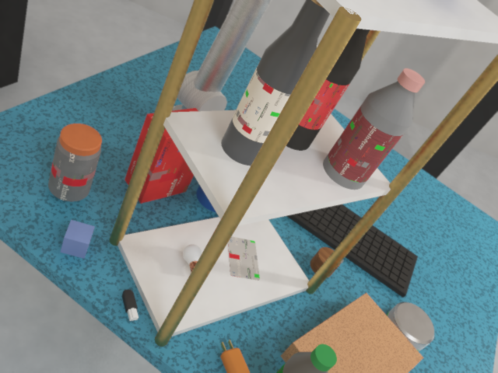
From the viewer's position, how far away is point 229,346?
0.768 m

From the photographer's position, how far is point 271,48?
0.560 metres

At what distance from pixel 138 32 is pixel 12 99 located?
3.240 feet

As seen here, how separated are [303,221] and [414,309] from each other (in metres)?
0.262

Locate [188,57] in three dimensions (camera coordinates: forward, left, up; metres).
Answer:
(0.586, 0.069, 0.149)

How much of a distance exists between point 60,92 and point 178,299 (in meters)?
0.567

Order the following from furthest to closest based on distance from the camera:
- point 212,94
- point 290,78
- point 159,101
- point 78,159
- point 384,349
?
1. point 212,94
2. point 384,349
3. point 78,159
4. point 159,101
5. point 290,78

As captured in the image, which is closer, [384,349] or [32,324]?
[384,349]

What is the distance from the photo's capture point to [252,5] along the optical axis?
894 mm

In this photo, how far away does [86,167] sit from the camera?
0.787m

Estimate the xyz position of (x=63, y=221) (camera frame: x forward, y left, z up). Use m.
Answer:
(0.805, 0.294, -0.055)

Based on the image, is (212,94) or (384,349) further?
(212,94)

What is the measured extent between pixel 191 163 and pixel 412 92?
0.920 ft

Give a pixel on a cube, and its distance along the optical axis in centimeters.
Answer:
(77,238), 74.9 centimeters

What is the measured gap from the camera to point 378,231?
42.71 inches

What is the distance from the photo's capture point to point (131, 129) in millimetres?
1022

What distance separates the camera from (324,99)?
0.653 meters

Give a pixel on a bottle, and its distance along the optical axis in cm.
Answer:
(373, 131), 63.4 cm

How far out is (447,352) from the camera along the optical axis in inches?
37.12
